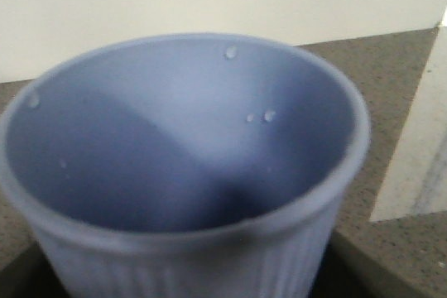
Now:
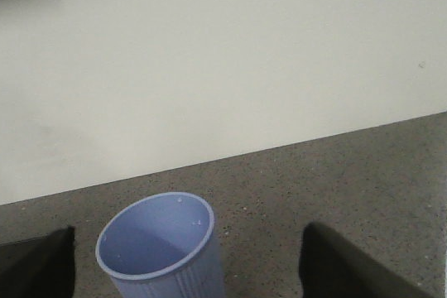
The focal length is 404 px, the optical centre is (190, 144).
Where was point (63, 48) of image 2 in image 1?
out of view
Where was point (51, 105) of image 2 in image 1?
out of view
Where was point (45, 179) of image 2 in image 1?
out of view
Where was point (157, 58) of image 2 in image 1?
out of view
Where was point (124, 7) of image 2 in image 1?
out of view
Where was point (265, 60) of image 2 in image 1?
out of view
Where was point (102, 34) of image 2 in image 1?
out of view
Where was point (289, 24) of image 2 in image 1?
out of view
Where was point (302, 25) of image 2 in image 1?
out of view
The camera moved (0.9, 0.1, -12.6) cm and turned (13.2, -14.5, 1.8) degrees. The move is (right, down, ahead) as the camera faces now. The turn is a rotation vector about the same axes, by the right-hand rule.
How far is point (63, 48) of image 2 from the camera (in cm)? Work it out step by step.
Match in image 1: out of view, so can't triangulate
Depth by eye ≈ 48.3 cm
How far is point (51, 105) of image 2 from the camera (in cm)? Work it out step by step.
Match in image 1: out of view, so can't triangulate
Depth by eye ≈ 52.3 cm
